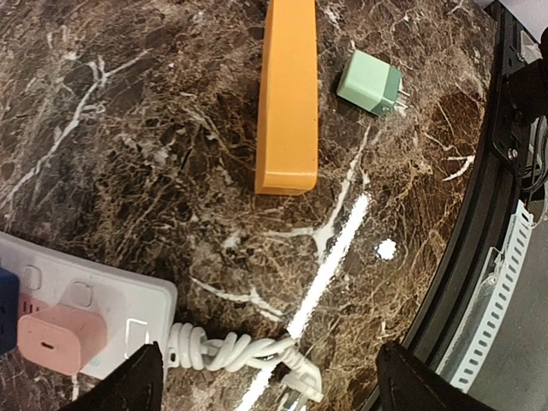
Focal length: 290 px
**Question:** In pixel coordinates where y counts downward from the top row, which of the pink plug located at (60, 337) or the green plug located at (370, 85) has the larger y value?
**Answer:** The pink plug

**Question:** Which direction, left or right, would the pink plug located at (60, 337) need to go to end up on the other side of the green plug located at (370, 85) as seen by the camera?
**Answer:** Right

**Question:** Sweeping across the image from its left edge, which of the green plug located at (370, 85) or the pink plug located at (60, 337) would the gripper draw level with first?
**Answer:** The pink plug

